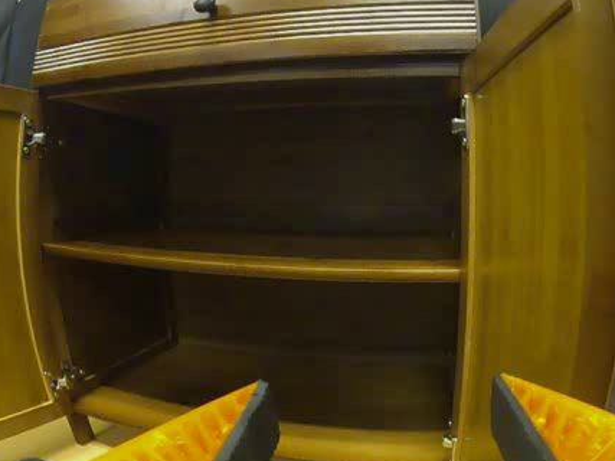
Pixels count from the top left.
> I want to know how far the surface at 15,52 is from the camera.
46.8 in.
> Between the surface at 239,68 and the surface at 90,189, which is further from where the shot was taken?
The surface at 90,189.
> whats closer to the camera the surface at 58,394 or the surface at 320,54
The surface at 320,54.
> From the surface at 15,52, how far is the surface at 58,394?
48.5 in.
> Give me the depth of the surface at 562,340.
7.9 in.
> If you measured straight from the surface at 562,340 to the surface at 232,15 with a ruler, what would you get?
18.5 in.
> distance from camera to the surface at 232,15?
17.9 in.
